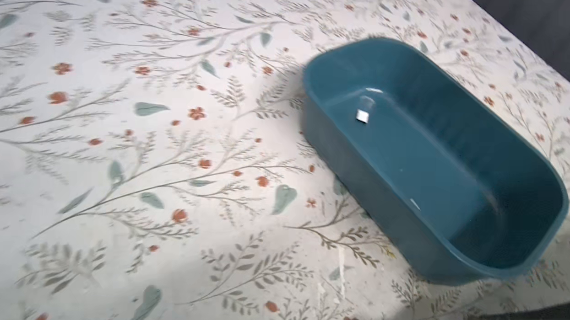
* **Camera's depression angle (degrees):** 52
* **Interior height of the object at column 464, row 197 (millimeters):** 63
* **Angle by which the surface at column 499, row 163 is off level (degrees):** 85
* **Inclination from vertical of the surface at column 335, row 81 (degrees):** 7
